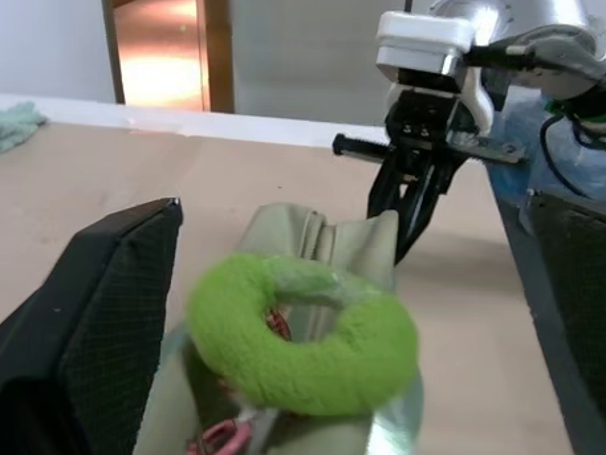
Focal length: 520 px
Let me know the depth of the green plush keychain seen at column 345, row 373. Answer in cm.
16.7
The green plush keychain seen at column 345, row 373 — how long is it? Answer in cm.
8.3
